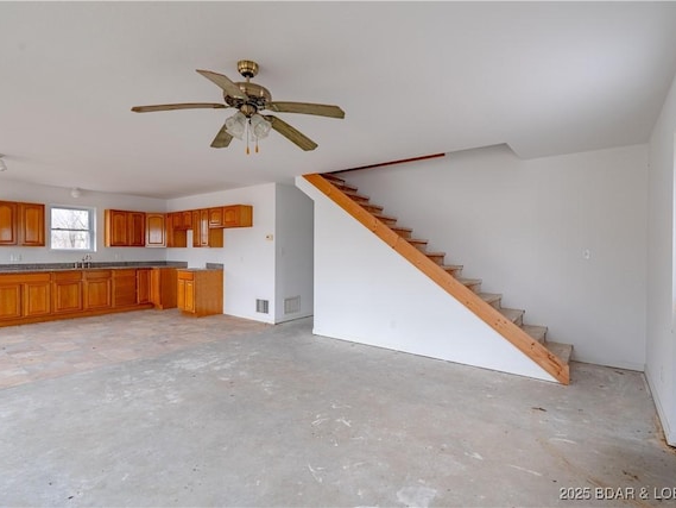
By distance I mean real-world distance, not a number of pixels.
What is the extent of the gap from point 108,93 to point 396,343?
13.3 feet

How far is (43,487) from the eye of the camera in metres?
2.03

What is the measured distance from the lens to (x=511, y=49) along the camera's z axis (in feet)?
6.70

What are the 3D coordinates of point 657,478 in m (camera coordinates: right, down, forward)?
(1.89, 1.33, 2.00)

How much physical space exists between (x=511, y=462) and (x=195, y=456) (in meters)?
2.03

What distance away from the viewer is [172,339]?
5.25 m

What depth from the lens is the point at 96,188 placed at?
710 centimetres

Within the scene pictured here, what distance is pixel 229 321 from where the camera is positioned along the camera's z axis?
6.50m

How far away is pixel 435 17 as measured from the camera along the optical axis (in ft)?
5.84

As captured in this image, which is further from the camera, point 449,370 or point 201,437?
point 449,370

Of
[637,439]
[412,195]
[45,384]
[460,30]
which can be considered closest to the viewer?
[460,30]

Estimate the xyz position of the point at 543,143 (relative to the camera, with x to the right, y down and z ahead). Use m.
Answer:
(2.28, -1.22, 3.79)

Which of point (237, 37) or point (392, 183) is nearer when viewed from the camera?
point (237, 37)

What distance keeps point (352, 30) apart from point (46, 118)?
3084 mm

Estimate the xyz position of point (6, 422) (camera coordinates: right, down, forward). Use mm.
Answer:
(-2537, 1294, 2763)

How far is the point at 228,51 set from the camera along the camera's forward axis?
213cm

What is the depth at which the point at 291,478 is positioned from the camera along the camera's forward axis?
2.05 m

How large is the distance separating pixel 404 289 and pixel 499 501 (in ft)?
9.59

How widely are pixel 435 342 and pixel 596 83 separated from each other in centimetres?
309

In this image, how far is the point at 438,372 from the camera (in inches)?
151

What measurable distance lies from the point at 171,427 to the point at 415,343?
295 cm

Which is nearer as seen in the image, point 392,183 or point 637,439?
point 637,439

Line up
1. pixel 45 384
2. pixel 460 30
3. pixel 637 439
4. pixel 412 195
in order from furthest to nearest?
pixel 412 195, pixel 45 384, pixel 637 439, pixel 460 30
